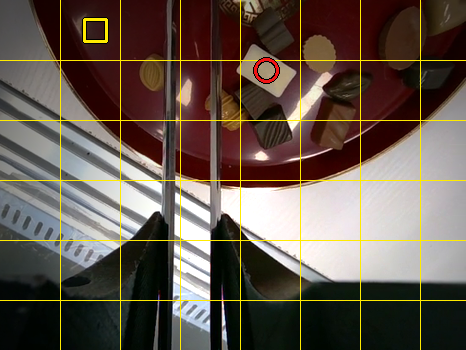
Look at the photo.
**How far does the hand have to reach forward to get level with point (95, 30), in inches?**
6.0 inches.

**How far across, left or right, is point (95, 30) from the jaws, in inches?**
Left by 2.8 inches.

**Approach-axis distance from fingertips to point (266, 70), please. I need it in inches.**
4.7 inches.

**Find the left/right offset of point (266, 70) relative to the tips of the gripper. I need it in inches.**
Right by 1.9 inches.

